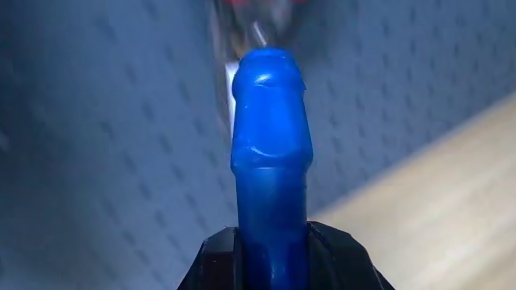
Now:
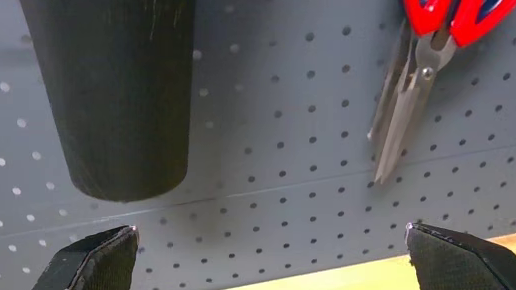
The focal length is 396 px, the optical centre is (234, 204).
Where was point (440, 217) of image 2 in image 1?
[343, 169]
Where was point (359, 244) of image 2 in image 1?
hidden
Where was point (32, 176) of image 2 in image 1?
out of view
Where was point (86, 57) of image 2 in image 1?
out of view
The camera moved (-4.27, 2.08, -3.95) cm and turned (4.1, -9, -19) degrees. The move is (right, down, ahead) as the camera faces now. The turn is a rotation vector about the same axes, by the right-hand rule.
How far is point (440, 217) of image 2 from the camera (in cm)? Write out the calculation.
In image 1: (343, 169)
Lens distortion: small
Corrected for the turn = (343, 169) rotated by (-4.1, 9, 19) degrees = (414, 246)
Disparity in y = 246 - 217 = 29 px
Pixels from centre = 246 - 204 = 42 px
Depth = (focal length * move down - pixels from centre * move ahead) / disparity = (396 * 2.08 - 42 * (-3.95)) / 29 = (823.68 - (-165.9)) / 29 = 989.58 / 29 = 34.1 cm
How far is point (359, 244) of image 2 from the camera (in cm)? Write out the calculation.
In image 1: hidden, so can't triangulate
Estimated depth ≈ 34.1 cm
